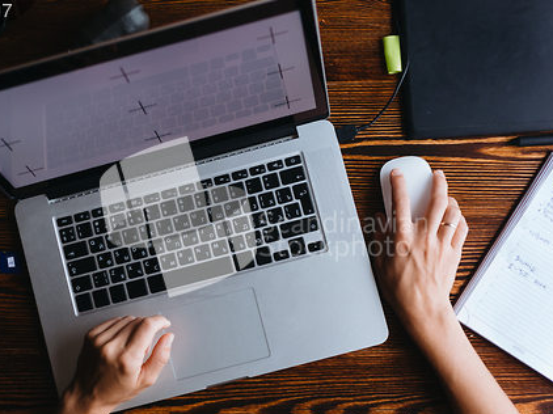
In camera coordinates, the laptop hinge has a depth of 506 mm.
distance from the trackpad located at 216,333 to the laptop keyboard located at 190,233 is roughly 111 mm
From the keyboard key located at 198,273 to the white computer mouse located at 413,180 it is 261 mm.
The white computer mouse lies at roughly 524 mm from the camera.
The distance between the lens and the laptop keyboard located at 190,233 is 501 mm.
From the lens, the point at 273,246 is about 497 mm away.
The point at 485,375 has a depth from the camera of 503 mm.
